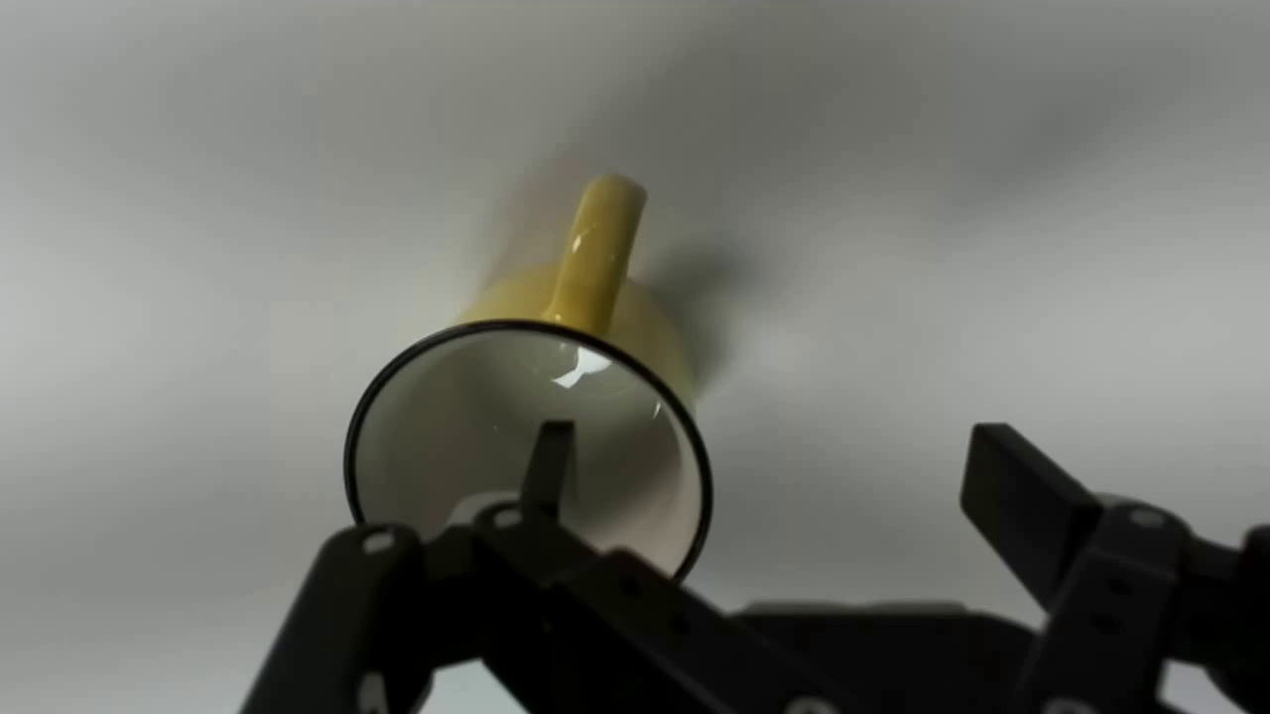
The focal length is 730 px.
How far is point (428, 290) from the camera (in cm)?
25.9
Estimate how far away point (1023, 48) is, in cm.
21.5
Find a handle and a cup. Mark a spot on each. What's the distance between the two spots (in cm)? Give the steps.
Handle: at (615, 196), depth ≈ 18.7 cm
Cup: at (491, 393), depth ≈ 26.4 cm
Gap in the image plane ≈ 7.2 cm
Depth gap = 26.4 − 18.7 = 7.7 cm
Distance = √(gap in the image plane² + depth gap²) = √(7.2² + 7.7²) = 10.5 cm
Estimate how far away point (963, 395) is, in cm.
25.8
